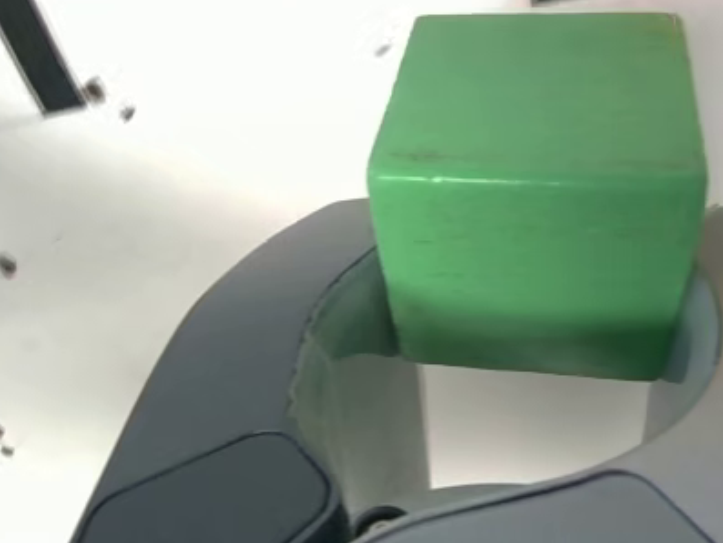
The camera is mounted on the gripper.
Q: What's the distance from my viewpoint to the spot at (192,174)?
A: approximately 28.5 cm
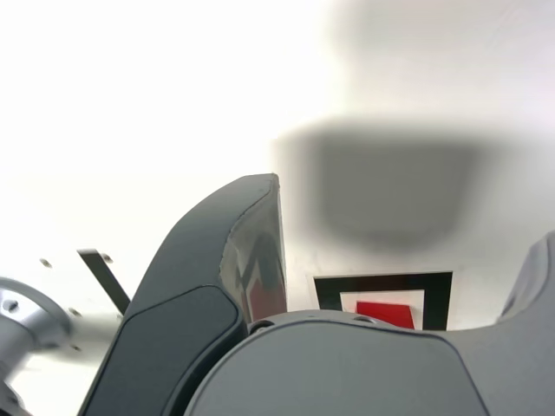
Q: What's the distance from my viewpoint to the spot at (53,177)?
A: approximately 23.8 cm
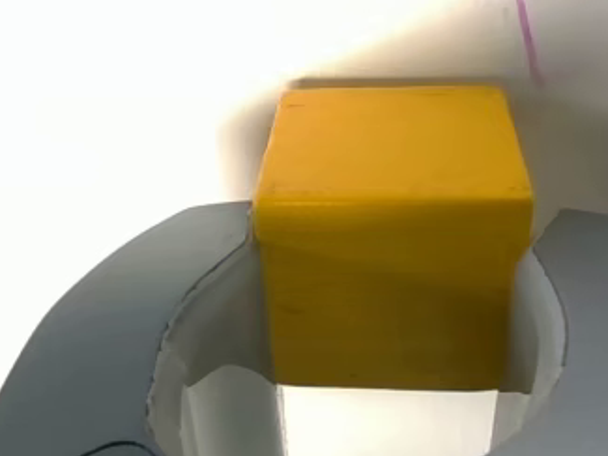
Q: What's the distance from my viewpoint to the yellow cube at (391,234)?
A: approximately 10.2 cm
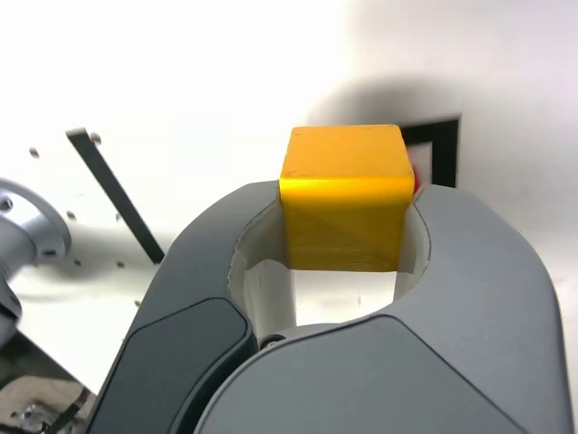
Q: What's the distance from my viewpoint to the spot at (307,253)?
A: approximately 11.6 cm
